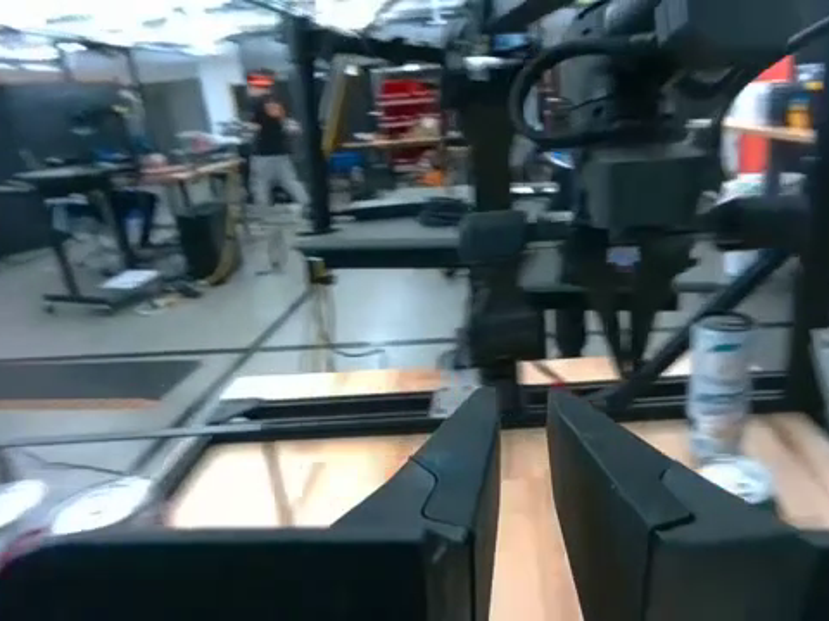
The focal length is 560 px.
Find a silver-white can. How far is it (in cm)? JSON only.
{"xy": [719, 385], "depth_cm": 55.6}
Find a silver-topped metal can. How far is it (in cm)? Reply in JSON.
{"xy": [738, 473], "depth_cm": 38.7}
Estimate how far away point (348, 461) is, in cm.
64.7
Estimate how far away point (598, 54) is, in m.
0.291
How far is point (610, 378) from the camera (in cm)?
76.0
